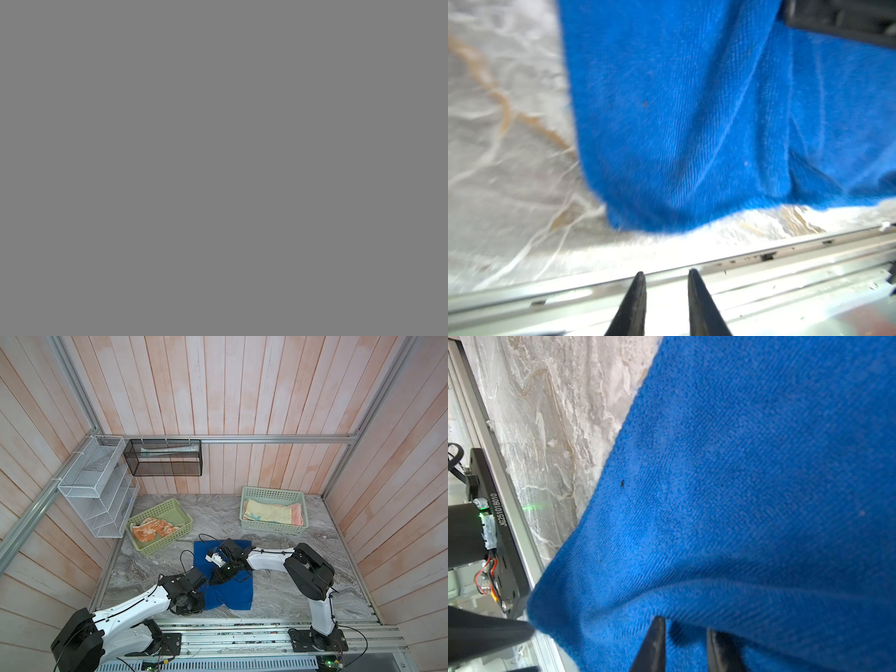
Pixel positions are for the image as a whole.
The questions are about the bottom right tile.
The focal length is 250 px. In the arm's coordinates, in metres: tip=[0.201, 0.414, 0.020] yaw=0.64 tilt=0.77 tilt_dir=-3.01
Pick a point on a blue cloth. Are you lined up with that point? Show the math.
Blue cloth: at (848, 422)
Where the gripper would land, going straight down: (687, 627)
Offset right in the picture ≈ 0.047 m
Offset up in the picture ≈ 0.068 m
Picture right, in the arm's axes = (cos(yaw), sin(yaw)) = (cos(0.64), sin(0.64)) = (0.802, 0.597)
Picture up, in the arm's axes = (-sin(yaw), cos(yaw)) = (-0.597, 0.802)
Move = offset right × picture right + offset up × picture up = 0.047 × (0.802, 0.597) + 0.068 × (-0.597, 0.802) = (-0.003, 0.083) m
Target = tip + move = (0.201, 0.414) + (-0.003, 0.083) = (0.198, 0.497) m
Distance to move = √((-0.003)² + 0.083²) = 0.083 m
Lined up (within 0.02 m)? 0.083 ≥ 0.02, so no
